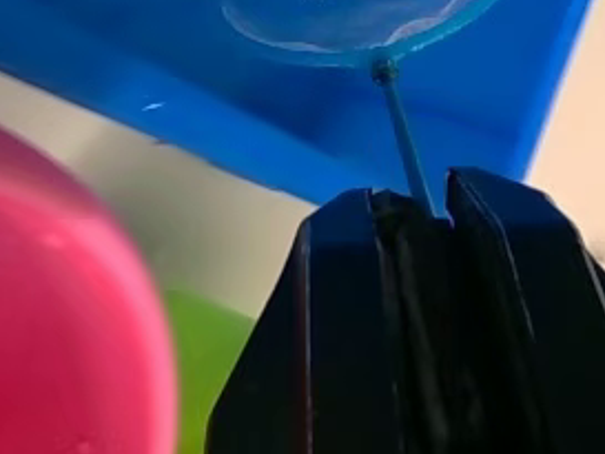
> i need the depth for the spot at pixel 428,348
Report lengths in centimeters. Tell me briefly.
6.7 cm, roughly.
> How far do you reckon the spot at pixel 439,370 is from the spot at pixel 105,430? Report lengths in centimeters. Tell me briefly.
About 8.8 cm, straight-line.
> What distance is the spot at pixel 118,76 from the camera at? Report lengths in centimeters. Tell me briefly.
15.3 cm, roughly.
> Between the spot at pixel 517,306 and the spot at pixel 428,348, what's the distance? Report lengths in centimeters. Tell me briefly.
Best guess: 0.8 cm.
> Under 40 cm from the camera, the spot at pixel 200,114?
yep
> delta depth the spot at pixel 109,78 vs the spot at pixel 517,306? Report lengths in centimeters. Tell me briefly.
The spot at pixel 109,78 is farther by 8.4 cm.
